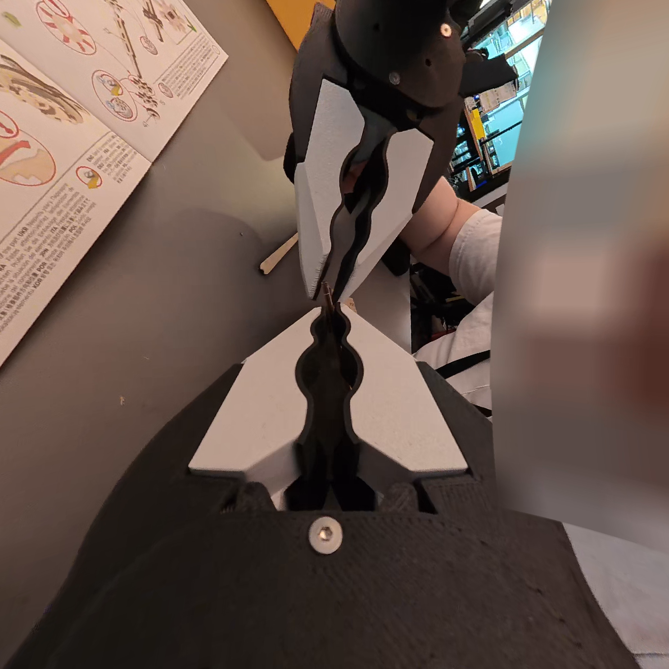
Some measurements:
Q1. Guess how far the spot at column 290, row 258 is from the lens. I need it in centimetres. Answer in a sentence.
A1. In this image, the depth of the spot at column 290, row 258 is roughly 24.6 centimetres.

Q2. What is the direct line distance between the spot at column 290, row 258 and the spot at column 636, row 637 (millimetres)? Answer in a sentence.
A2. The real-world distance between the spot at column 290, row 258 and the spot at column 636, row 637 is approximately 354 millimetres.

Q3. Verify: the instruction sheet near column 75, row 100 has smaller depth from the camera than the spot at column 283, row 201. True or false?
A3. True

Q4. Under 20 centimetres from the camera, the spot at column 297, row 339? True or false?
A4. True

